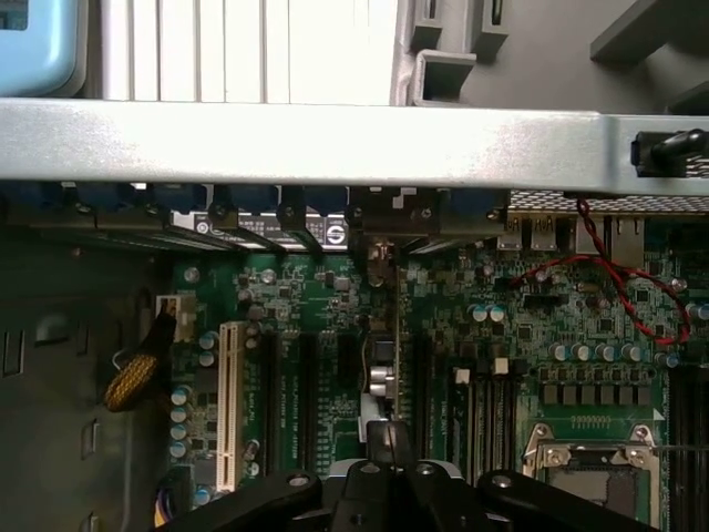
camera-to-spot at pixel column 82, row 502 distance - 0.172 m.
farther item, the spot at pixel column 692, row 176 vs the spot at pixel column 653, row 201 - The spot at pixel column 653, row 201.
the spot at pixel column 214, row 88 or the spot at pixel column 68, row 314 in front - The spot at pixel column 68, row 314.
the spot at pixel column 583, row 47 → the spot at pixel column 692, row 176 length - 0.213 m.
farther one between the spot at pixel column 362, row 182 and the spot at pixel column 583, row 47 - The spot at pixel column 583, row 47.
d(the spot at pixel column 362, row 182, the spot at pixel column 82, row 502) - 0.176 m.
